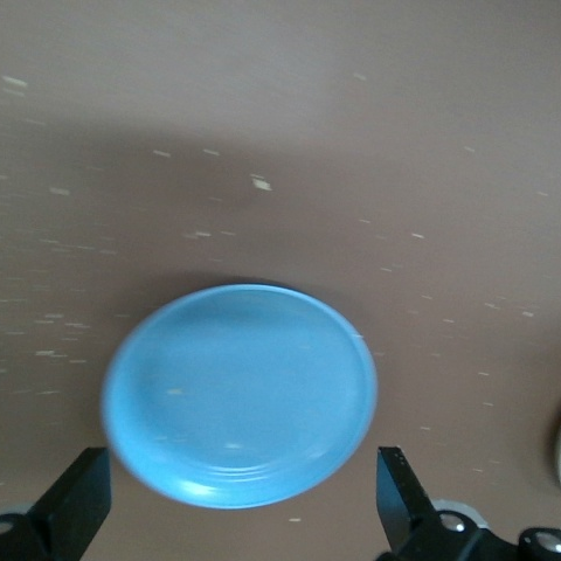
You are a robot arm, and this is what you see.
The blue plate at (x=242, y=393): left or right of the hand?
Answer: left
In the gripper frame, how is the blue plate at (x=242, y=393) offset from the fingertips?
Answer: left: 15 mm, down: 39 mm and forward: 189 mm
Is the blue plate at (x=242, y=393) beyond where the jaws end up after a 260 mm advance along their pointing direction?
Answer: no
